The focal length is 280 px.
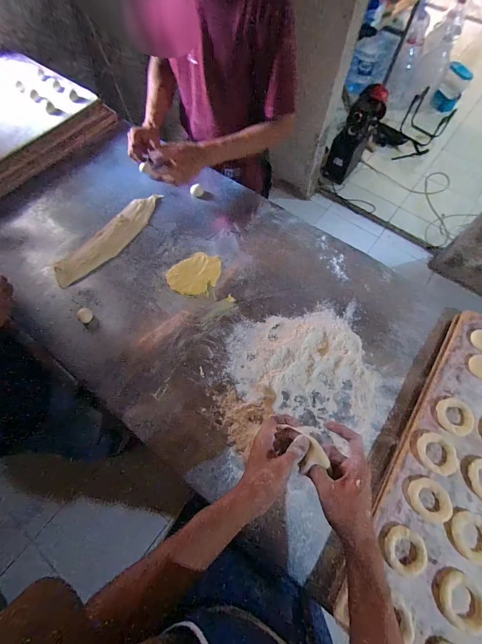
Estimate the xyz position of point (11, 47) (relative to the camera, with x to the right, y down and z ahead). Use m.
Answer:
(-0.769, -0.918, 0.944)

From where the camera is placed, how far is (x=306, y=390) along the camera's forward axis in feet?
1.823

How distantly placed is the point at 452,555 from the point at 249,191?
834 mm

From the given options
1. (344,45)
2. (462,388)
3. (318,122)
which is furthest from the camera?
(318,122)

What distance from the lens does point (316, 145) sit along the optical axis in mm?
1696

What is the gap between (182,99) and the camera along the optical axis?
2.642 feet

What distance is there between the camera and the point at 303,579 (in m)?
0.434

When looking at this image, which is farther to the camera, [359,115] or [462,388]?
[359,115]

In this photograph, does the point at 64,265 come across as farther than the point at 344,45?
No

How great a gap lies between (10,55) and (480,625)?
183.5 centimetres

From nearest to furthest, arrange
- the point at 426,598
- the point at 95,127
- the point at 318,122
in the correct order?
the point at 426,598 → the point at 95,127 → the point at 318,122

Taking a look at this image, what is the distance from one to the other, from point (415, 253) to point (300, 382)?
1706 mm

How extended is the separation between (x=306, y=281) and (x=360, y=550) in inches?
19.35

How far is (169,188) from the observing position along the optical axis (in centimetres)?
77.0

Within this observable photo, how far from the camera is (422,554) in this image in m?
0.411

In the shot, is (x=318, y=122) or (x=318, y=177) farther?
(x=318, y=177)

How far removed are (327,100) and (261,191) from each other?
103.1cm

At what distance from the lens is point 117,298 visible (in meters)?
0.625

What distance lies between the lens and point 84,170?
0.828 meters

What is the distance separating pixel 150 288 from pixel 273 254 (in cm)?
30.1

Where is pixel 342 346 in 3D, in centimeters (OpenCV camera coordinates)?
(20.8, 5.0, 57.7)

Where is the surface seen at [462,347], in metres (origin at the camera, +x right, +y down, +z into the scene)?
(0.442, 0.050, 0.563)

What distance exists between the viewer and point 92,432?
1.660 feet
